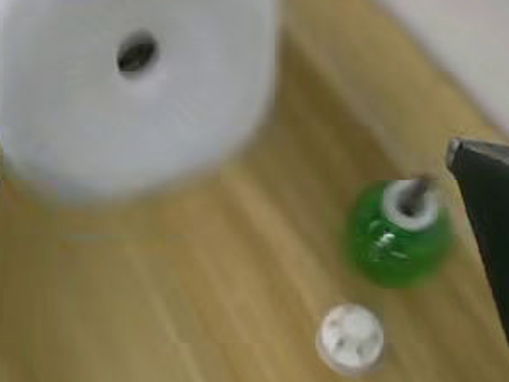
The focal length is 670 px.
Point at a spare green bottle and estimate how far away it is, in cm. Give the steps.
Position in the image: (399, 231)
Edge pixels: (346, 239), (450, 228)
Apparent size = √((450 - 346)² + (239 - 228)²) = 105 px
Actual size ≈ 4.7 cm
Depth = focal length · actual size / apparent size = 670 · 4.7 / 105 = 30.0 cm
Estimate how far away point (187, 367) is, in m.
0.299
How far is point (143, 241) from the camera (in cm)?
33.1
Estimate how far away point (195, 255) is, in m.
0.325
